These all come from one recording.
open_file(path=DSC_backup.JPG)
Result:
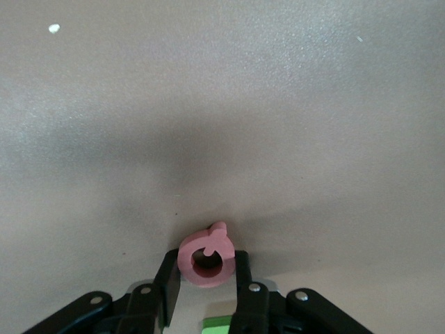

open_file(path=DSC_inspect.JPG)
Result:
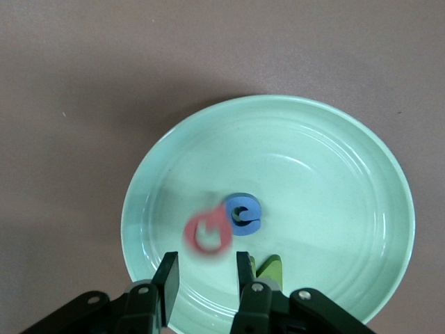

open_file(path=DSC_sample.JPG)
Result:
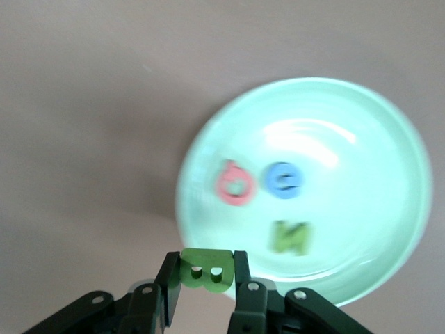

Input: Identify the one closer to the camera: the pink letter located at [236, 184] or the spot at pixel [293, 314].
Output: The spot at pixel [293, 314]
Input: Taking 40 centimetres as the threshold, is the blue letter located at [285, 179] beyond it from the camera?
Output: No
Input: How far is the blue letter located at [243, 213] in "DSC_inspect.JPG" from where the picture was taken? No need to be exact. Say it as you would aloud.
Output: Nineteen centimetres
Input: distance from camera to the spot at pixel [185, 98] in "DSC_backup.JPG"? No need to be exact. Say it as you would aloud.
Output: Thirteen centimetres
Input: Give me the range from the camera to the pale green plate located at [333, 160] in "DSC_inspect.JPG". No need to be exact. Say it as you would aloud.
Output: Eighteen centimetres
